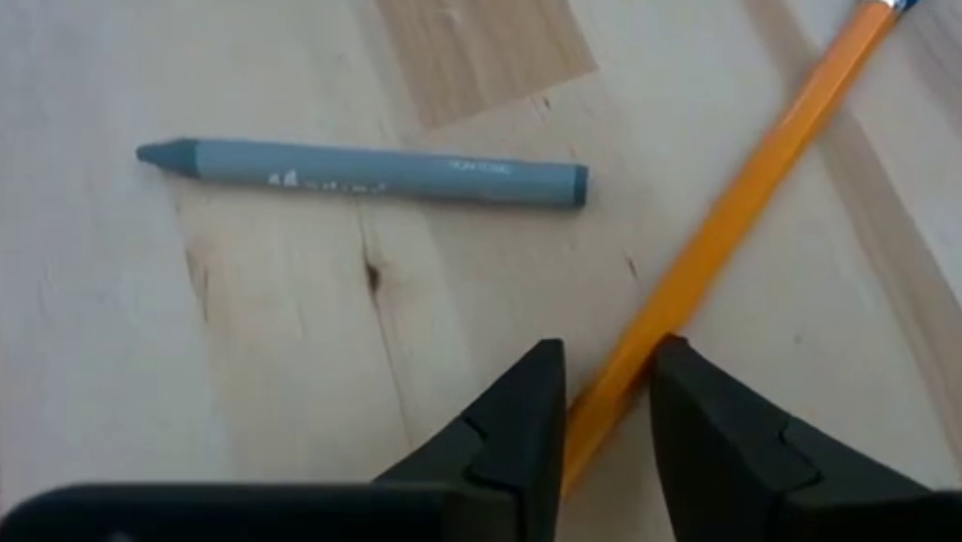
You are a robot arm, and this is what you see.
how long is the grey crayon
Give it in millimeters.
about 68 mm
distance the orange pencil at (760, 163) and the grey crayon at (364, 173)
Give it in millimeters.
about 58 mm
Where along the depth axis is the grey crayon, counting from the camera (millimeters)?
about 89 mm
